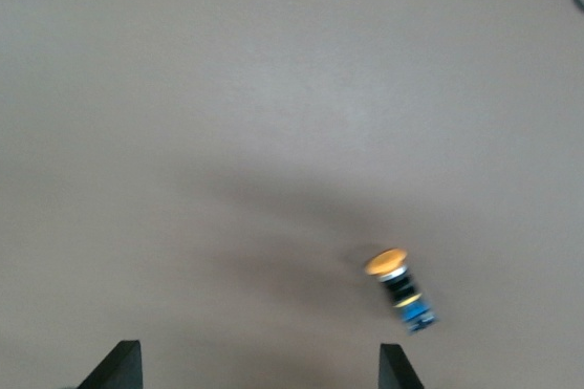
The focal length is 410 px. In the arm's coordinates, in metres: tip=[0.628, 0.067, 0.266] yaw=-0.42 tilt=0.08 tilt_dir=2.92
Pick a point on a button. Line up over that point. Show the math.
Button: pixel (401, 286)
Spot straight below the gripper: (298, 229)
Error right in the image ≈ 0.101 m
Error up in the image ≈ -0.050 m
Image right, in the arm's axes = (cos(yaw), sin(yaw)) = (cos(-0.42), sin(-0.42)) = (0.913, -0.408)
Image up, in the arm's axes = (-sin(yaw), cos(yaw)) = (0.408, 0.913)
Move = error right × image right + error up × image up = 0.101 × (0.913, -0.408) + (-0.050) × (0.408, 0.913) = (0.072, -0.087) m
Goal = tip + move = (0.628, 0.067) + (0.072, -0.087) = (0.700, -0.020) m
Distance to move = √(0.072² + (-0.087)²) = 0.113 m
Already lined up (within 0.02 m)? 0.113 ≥ 0.02, so no
